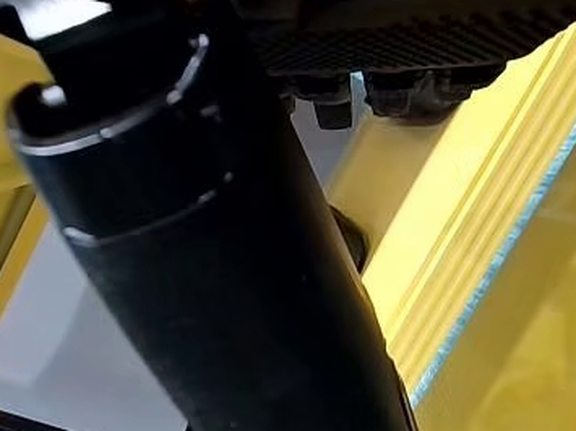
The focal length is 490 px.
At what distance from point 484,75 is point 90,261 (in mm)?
82

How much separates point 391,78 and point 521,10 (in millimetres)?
53

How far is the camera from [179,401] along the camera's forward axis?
0.068 metres

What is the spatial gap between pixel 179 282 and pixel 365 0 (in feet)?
0.124

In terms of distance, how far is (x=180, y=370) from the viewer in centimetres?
6.3

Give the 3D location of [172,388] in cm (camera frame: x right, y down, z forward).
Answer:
(-1.5, 2.3, 6.6)

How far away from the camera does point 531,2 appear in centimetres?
5.6

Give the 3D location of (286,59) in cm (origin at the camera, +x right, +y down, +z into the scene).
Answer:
(0.0, -2.2, 7.1)

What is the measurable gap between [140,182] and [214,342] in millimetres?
21

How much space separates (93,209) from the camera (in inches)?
2.15

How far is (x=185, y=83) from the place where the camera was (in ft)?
0.166

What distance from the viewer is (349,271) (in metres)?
0.067

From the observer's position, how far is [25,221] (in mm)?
767

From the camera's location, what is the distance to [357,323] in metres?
0.067

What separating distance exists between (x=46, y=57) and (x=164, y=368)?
38 mm

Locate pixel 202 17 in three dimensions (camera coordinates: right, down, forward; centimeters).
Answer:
(-0.8, -1.9, 5.1)

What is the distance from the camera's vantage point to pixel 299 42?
0.066 m
